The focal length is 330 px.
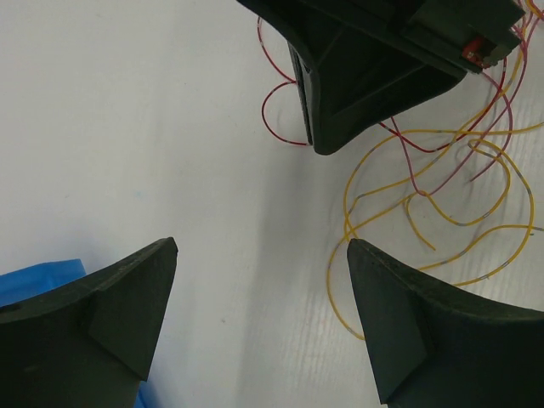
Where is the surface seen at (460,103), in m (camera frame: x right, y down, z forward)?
(0.119, -0.067, 0.210)

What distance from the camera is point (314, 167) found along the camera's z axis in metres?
0.236

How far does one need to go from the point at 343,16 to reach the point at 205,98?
0.618ft

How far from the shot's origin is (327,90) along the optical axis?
138 millimetres

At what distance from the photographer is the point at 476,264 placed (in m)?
0.203

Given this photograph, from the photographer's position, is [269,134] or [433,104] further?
[269,134]

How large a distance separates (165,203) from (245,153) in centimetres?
7.8

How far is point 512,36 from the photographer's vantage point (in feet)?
0.342

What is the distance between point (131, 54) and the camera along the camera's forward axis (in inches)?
11.27

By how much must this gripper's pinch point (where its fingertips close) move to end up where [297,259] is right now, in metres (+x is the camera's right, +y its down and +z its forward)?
(0.022, 0.020, 0.086)

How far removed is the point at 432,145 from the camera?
0.214 meters

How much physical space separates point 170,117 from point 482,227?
0.789ft

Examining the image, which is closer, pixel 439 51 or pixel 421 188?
pixel 439 51

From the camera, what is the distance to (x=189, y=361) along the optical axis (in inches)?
10.07

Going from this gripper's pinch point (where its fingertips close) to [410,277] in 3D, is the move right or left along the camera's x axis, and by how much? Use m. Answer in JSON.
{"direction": "right", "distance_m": 0.045}

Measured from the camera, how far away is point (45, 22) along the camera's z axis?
317 millimetres

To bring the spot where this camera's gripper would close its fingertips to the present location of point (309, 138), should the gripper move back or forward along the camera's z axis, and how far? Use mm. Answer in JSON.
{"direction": "forward", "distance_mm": 34}

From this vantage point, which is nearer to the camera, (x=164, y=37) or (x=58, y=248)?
(x=164, y=37)

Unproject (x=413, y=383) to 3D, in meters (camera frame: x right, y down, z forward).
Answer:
(0.035, 0.044, 0.084)

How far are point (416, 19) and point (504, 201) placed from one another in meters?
0.153

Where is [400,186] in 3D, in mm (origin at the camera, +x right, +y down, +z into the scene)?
(83, -15, 219)

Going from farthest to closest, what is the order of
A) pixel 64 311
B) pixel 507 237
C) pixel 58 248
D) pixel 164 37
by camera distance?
1. pixel 58 248
2. pixel 164 37
3. pixel 507 237
4. pixel 64 311

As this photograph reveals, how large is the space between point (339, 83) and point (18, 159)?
330mm

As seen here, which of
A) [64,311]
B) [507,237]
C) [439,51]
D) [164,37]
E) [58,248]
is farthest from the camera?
[58,248]

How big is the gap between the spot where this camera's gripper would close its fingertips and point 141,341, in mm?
61

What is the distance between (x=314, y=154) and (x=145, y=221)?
0.148 m

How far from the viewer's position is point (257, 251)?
0.803ft
